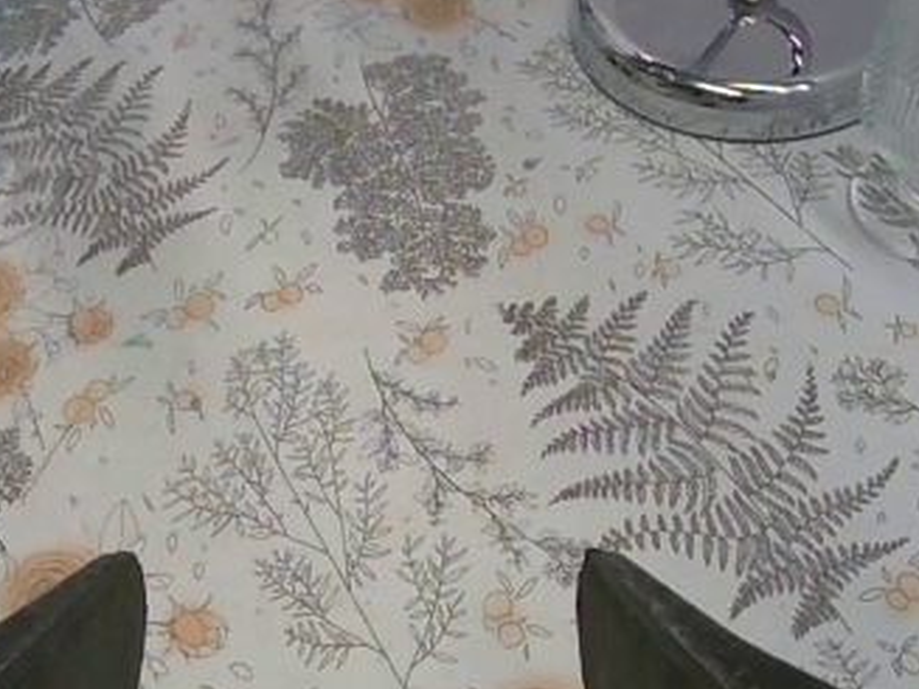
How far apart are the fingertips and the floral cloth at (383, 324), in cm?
approx. 27.0 cm
